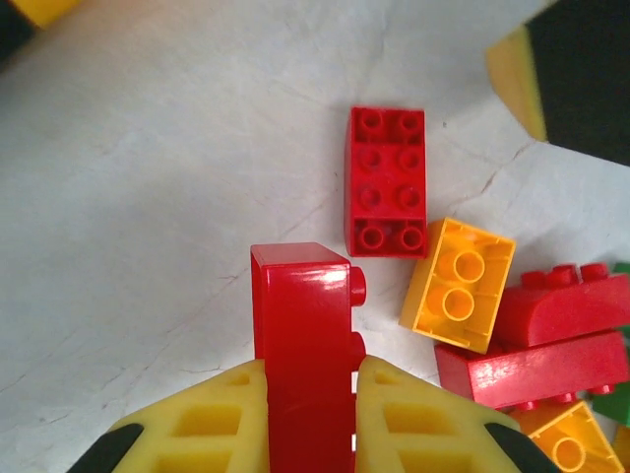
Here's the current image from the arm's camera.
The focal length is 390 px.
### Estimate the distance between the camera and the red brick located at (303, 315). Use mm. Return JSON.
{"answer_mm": 83}

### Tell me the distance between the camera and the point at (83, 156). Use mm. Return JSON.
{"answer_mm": 171}

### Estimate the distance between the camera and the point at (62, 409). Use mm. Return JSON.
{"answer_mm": 160}

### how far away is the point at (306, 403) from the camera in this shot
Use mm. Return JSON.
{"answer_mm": 85}

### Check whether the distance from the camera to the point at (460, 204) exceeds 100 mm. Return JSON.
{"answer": true}

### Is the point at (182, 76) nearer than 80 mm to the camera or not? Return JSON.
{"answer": false}

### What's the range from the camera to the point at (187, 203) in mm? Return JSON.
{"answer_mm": 172}

